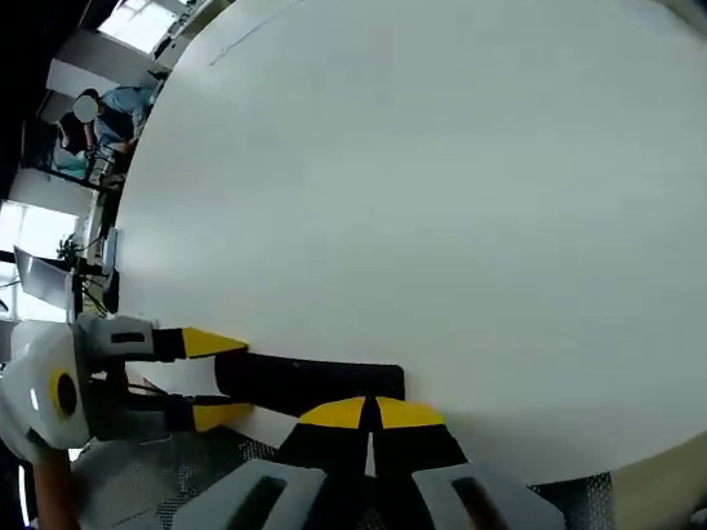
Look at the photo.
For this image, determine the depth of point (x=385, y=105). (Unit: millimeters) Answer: Roughly 161 millimeters from the viewpoint.
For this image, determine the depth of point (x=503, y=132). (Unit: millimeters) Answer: Roughly 122 millimeters from the viewpoint.
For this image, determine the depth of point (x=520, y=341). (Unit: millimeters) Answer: Roughly 106 millimeters from the viewpoint.
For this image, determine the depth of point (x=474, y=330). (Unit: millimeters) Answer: Roughly 118 millimeters from the viewpoint.
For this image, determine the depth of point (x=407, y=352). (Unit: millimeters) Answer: Roughly 133 millimeters from the viewpoint.
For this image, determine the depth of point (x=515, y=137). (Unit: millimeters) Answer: Roughly 119 millimeters from the viewpoint.
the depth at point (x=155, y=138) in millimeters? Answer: Approximately 452 millimeters.
